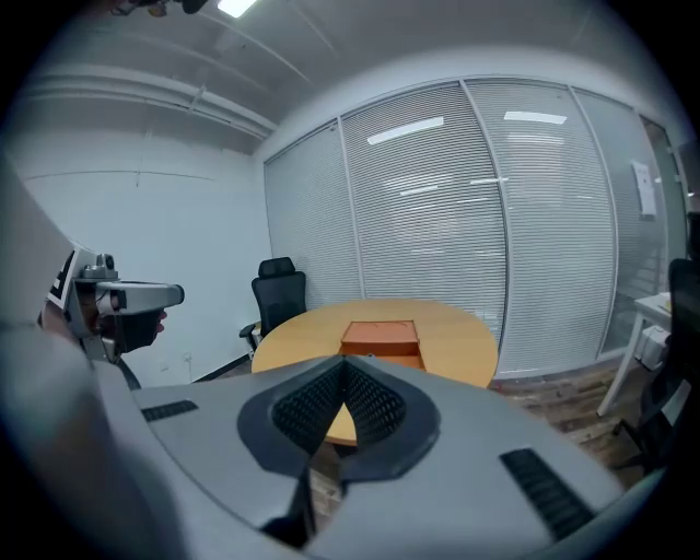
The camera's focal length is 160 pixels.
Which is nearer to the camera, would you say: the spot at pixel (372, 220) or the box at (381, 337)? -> The nearer one is the box at (381, 337).
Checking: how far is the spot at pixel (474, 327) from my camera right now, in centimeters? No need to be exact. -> The spot at pixel (474, 327) sits about 56 centimeters away.
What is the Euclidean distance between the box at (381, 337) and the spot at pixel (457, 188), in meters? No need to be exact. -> My estimate is 1.08 meters.
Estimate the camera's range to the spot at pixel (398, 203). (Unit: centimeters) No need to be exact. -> The depth is 111 centimeters.
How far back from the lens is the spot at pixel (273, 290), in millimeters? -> Estimated at 1466 millimeters.
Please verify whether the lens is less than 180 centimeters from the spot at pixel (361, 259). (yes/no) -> Yes
